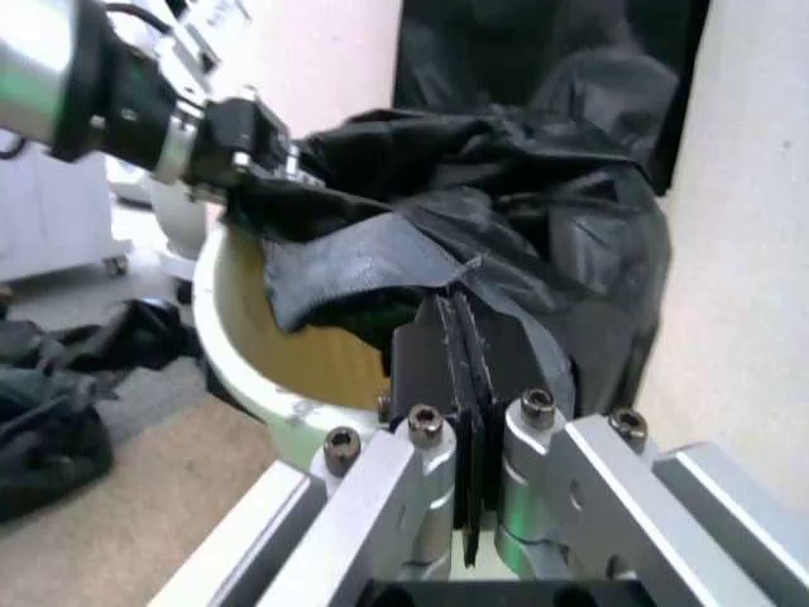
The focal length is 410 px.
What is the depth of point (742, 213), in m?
0.374
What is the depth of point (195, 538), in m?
0.552
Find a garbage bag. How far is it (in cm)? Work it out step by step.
Location: (608, 63)
Edges: (400, 37), (687, 97)
Span in the image = sqrt((687 - 400)^2 + (97 - 37)^2) = 293 px
Physical span: about 28.0 cm
Depth = focal length * physical span / span in the image = 410 * 28.0 / 293 = 39.2 cm
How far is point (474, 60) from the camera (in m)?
0.448
